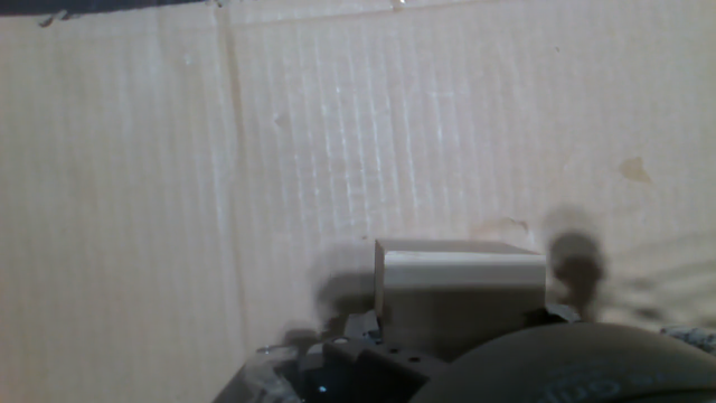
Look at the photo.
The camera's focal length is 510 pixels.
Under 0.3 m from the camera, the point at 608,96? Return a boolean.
True
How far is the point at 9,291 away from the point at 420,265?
Roughly 0.198 m
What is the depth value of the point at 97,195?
Roughly 0.242 m
